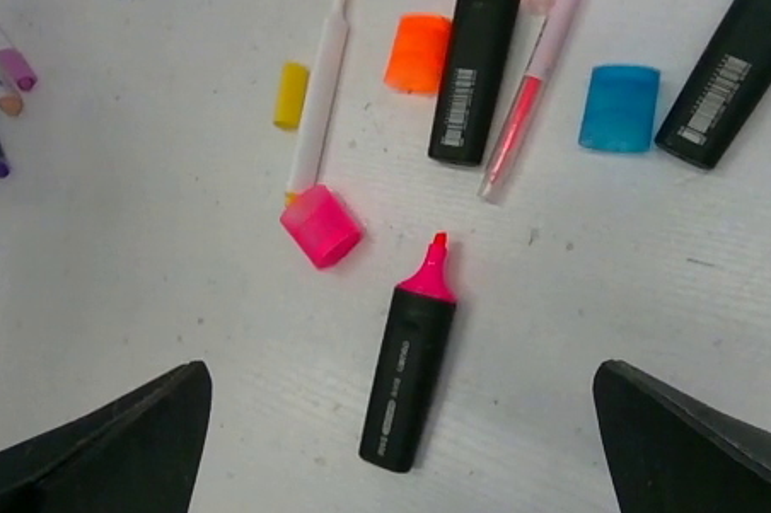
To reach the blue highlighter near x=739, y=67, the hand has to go right.
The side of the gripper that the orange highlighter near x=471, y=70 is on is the right.
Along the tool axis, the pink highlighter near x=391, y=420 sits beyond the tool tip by 45mm.
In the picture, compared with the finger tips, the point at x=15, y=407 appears lower.
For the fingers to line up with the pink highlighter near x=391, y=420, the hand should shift 5mm to the left.
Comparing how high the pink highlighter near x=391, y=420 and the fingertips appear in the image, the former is lower.
